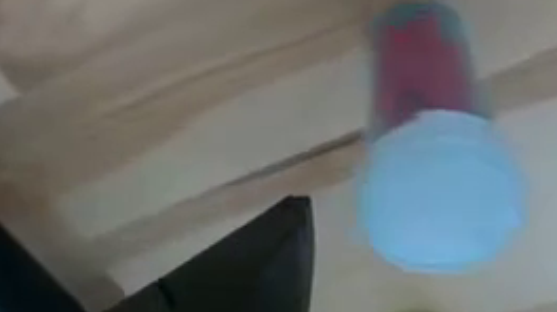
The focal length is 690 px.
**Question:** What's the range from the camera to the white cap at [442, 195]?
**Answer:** Somewhere near 0.107 m.

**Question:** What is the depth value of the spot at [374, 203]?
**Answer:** Somewhere near 0.110 m.

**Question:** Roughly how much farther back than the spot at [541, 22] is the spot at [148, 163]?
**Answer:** About 0.035 m.

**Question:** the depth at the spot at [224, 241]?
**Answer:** Somewhere near 0.090 m.

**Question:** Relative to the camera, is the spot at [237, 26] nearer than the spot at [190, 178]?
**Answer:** Yes.

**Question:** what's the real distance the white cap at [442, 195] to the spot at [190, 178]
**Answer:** My estimate is 0.089 m.

